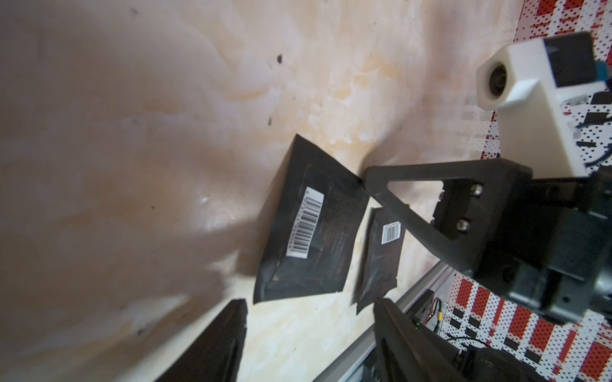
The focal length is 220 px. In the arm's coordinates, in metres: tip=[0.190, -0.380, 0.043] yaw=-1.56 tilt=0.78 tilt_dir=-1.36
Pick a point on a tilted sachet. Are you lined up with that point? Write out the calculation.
Tilted sachet: pixel (314, 231)
Where the gripper would land if it went straight down: (269, 274)
Error right in the picture ≈ 0.033 m
Error up in the picture ≈ 0.013 m
Picture right, in the arm's axes = (cos(yaw), sin(yaw)) = (cos(-1.56), sin(-1.56)) = (0.011, -1.000)
Picture up, in the arm's axes = (-sin(yaw), cos(yaw)) = (1.000, 0.011)
Move = error right × picture right + error up × picture up = 0.033 × (0.011, -1.000) + 0.013 × (1.000, 0.011) = (0.013, -0.033) m
Target = tip + move = (0.190, -0.380) + (0.013, -0.033) = (0.203, -0.413) m
Length of the move = √(0.013² + (-0.033)²) = 0.035 m
Lined up (within 0.02 m)? 0.035 ≥ 0.02, so no
